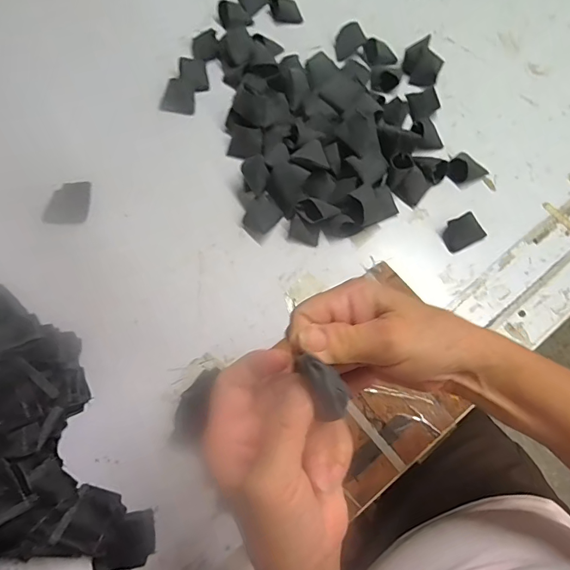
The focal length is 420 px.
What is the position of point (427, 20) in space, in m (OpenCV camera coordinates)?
(0.210, -0.376, 0.631)

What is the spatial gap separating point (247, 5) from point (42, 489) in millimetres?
650

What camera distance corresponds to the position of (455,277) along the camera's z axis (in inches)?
18.27

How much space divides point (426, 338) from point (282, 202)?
0.329 metres

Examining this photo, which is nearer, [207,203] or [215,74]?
[207,203]

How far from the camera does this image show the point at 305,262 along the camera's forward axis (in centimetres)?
49.0

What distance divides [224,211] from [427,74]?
320mm

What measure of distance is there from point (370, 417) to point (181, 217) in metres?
0.318

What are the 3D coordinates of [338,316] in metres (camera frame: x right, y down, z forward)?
(0.031, 0.018, 0.235)

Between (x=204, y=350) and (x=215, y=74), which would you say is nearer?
(x=204, y=350)

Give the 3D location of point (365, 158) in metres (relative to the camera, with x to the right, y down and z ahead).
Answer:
(0.095, -0.140, 0.488)

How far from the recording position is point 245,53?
1.940 feet

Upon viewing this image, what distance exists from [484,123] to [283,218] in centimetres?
28.9

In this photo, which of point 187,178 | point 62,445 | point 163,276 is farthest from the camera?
point 187,178

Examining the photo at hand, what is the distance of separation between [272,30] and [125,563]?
0.684 m

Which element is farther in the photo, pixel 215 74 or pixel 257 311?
pixel 215 74

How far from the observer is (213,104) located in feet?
1.949

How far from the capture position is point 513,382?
0.777ft

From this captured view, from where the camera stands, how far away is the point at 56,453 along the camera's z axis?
0.430m

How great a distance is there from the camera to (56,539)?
0.380 metres

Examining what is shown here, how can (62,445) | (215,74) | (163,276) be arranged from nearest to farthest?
(62,445) → (163,276) → (215,74)

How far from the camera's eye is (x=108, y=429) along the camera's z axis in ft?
1.451

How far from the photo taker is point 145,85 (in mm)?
638
